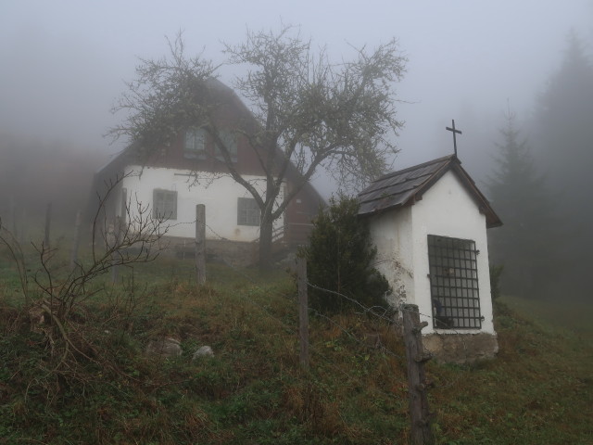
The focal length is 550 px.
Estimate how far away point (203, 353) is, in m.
8.15
